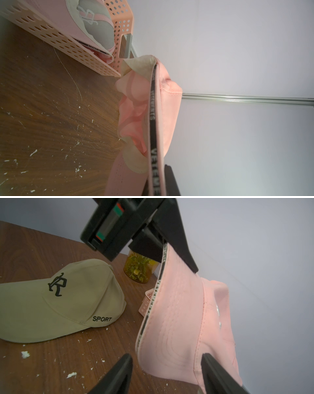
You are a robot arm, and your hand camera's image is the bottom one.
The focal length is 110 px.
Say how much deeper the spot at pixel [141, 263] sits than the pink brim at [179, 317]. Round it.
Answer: Something like 42 centimeters.
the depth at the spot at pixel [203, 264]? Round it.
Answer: Maybe 57 centimeters.
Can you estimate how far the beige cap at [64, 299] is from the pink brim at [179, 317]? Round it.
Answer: I'd say 28 centimeters.
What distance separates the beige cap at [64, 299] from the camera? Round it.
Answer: Maybe 25 centimeters.
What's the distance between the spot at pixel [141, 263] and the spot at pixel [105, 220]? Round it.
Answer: Estimated: 45 centimeters.
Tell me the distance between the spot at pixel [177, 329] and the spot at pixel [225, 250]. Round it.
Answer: Around 54 centimeters, point to point.
